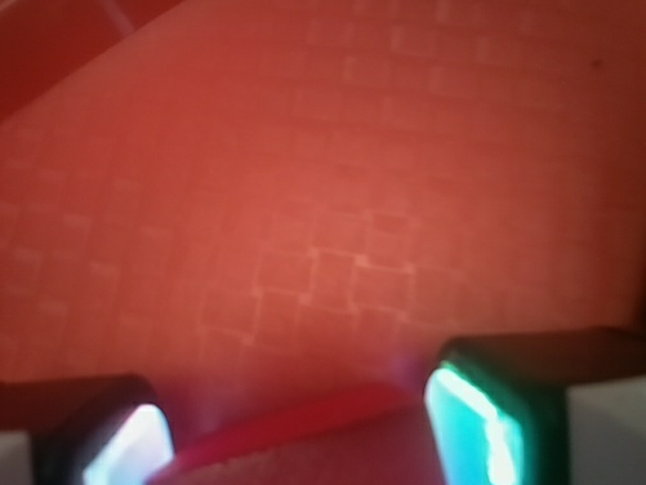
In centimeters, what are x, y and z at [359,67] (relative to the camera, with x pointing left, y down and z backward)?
(-0.7, -3.4, -8.3)

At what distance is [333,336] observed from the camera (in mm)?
72

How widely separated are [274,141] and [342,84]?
1.7cm

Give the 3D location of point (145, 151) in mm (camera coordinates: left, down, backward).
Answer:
(34, -18, -80)

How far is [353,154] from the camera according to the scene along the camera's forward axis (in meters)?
0.079

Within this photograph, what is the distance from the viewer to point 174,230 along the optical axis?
7.7 cm

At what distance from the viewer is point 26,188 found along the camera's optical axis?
0.257ft

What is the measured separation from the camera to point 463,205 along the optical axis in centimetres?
7.7

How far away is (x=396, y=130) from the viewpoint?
0.080 meters

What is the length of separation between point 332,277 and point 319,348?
12mm

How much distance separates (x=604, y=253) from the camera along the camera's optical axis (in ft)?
0.247

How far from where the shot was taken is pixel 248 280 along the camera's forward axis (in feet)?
0.245

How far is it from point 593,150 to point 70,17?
0.341 feet

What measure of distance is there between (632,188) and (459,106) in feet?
0.115

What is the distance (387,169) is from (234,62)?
0.037 metres

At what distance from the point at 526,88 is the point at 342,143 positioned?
0.122 feet

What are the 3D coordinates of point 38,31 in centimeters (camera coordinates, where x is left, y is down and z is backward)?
(5.6, -4.2, -7.7)

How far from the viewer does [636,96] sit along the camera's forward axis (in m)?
0.082
